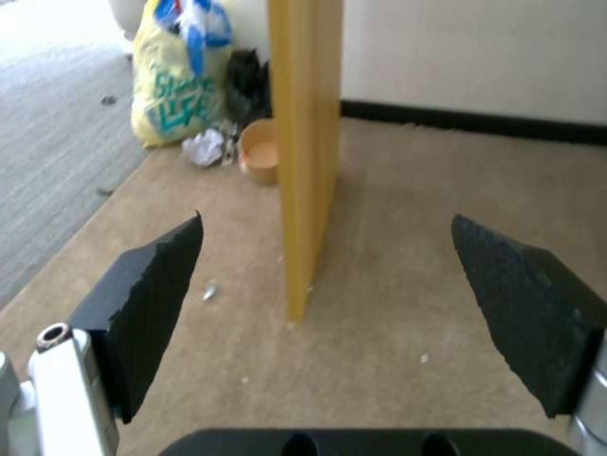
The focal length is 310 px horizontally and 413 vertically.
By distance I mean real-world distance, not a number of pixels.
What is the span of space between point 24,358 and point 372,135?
907 millimetres

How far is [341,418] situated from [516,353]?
0.415m

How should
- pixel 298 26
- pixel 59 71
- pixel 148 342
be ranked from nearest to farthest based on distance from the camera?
1. pixel 148 342
2. pixel 298 26
3. pixel 59 71

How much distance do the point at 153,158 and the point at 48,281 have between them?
1.255ft

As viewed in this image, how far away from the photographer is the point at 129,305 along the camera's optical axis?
0.254 feet

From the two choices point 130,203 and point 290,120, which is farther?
point 130,203

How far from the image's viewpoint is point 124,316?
76 mm

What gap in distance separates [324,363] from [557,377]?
1.515 feet

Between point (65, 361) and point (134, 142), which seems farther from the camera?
point (134, 142)

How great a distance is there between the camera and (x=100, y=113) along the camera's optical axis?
1.135 metres

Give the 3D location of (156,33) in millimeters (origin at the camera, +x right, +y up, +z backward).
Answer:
(-414, 414, -861)

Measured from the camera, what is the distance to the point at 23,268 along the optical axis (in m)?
0.670

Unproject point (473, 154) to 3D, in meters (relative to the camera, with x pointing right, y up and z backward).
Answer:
(0.486, 0.159, -0.874)

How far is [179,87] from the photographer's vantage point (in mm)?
875

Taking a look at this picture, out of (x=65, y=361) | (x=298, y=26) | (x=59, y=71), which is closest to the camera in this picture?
(x=65, y=361)

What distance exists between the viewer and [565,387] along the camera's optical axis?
75 millimetres

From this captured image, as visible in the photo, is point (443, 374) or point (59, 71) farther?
point (59, 71)

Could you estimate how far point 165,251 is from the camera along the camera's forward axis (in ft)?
0.312

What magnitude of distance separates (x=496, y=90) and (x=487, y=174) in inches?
8.21

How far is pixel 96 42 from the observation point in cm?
166.8

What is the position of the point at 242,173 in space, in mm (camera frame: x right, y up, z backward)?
(-171, 117, -864)

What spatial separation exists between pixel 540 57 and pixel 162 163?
3.515 feet

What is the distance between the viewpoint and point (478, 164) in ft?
2.764
